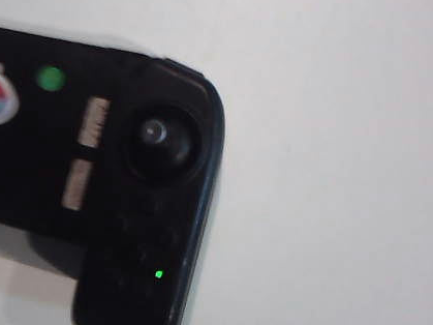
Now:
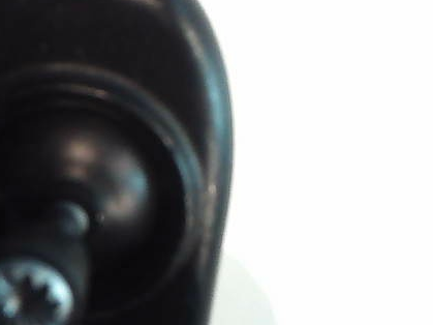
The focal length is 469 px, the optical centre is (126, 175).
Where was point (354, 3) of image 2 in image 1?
[303, 86]
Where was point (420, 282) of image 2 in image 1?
[345, 235]
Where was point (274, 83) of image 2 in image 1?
[266, 118]
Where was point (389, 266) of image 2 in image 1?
[327, 223]
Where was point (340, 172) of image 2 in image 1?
[298, 166]
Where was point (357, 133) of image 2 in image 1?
[306, 146]
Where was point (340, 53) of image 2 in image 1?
[297, 107]
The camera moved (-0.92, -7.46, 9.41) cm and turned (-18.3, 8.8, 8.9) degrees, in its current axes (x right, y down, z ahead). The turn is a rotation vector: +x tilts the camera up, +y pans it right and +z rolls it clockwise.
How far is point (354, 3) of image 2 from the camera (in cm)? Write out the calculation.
In image 1: (303, 86)
Lens distortion: small
Corrected for the turn = (303, 86) rotated by (18.3, -8.8, -8.9) degrees = (212, -101)
Disparity in x = 212 - 354 = -142 px
Pixels from centre = 212 - 126 = 86 px
Depth = (focal length · move right - pixels from centre · move ahead) / disparity = (469 · (-0.92) - 86 · 9.41) / (-142) = (-431.48 - 809.26) / (-142) = -1240.74 / (-142) = 8.7 cm
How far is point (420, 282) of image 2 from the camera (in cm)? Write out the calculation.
In image 1: (345, 235)
Lens distortion: small
Corrected for the turn = (345, 235) rotated by (18.3, -8.8, -8.9) degrees = (261, 57)
Disparity in y = 57 - 282 = -225 px
Pixels from centre = 57 - 175 = -118 px
Depth = (focal length · move down - pixels from centre · move ahead) / disparity = (469 · (-7.46) - (-118) · 9.41) / (-225) = (-3498.74 - (-1110.38)) / (-225) = -2388.36 / (-225) = 10.6 cm
